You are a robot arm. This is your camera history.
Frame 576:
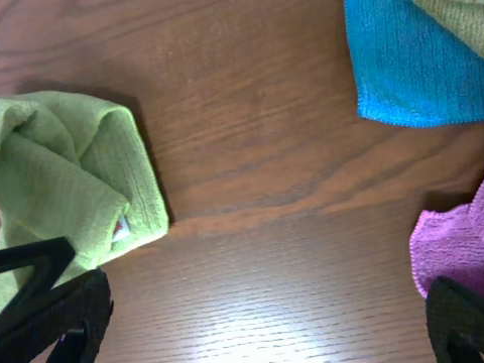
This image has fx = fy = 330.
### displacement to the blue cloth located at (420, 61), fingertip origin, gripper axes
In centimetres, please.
Right: 10.6 cm, up: 5.3 cm, forward: 16.9 cm

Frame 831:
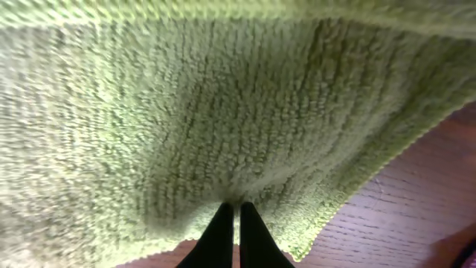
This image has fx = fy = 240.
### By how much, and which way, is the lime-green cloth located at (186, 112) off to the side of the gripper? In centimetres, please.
Left: 1.5 cm

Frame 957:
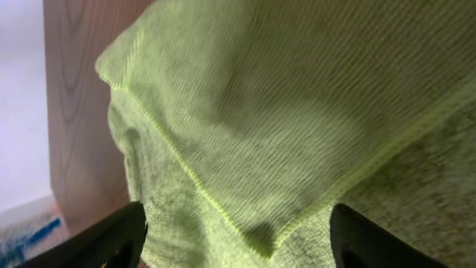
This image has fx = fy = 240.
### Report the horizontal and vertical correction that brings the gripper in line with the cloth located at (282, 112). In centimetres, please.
Right: 2.2 cm, up: 3.4 cm

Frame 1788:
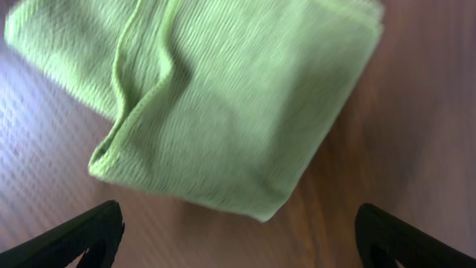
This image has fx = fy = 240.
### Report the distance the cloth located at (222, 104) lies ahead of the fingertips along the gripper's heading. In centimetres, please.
6.9 cm

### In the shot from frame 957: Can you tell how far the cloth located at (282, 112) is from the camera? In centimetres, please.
11.1 cm

